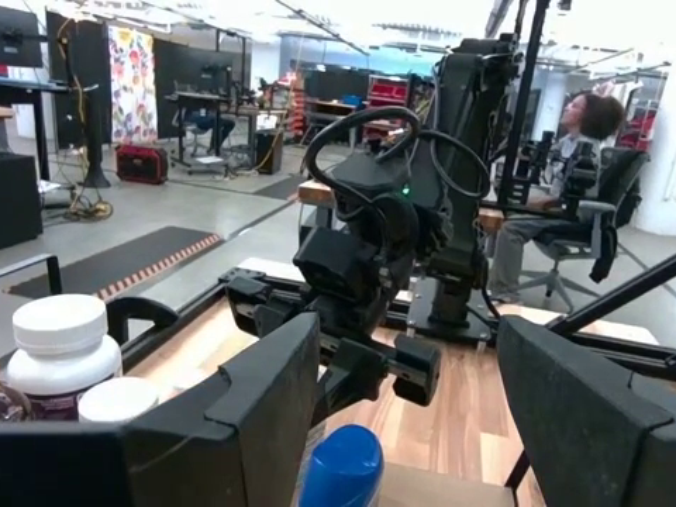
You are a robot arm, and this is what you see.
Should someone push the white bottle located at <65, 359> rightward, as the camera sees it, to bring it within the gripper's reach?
yes
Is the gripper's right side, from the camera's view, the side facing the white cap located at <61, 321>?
no
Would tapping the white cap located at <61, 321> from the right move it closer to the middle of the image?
no
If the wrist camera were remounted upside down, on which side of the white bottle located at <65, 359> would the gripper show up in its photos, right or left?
left
